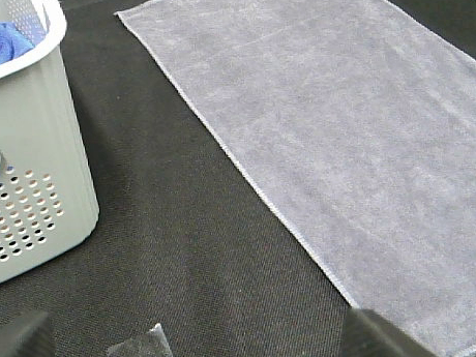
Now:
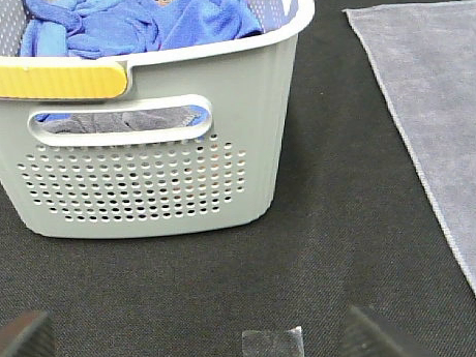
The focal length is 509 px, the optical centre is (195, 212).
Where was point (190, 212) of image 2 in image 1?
[16, 252]
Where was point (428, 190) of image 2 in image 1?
[235, 160]
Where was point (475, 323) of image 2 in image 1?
[303, 262]
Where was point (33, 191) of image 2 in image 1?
out of view
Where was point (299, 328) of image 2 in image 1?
[158, 325]
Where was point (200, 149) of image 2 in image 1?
[0, 186]
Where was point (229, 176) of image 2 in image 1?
[42, 203]
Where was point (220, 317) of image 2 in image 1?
[80, 344]
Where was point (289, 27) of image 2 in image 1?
[46, 43]
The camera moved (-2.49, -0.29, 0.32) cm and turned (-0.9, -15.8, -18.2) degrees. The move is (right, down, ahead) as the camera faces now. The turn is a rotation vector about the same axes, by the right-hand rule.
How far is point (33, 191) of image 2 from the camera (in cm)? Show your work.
Same point in image 1: out of view, so can't triangulate
Depth by eye ≈ 40.5 cm
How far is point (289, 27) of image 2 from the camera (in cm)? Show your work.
Same point in image 1: (46, 43)
Lens distortion: small
Without the rotation = (46, 43) rotated by (0.9, 15.8, 18.2) degrees = (247, 23)
Parallax in x = 247 - 289 = -42 px
Pixels from centre = 247 - 195 = 52 px
Depth = (focal length × move right - pixels from centre × move ahead) / parallax = (509 × (-2.49) - 52 × 0.32) / (-42) = (-1267.41 - 16.64) / (-42) = -1284.05 / (-42) = 30.6 cm
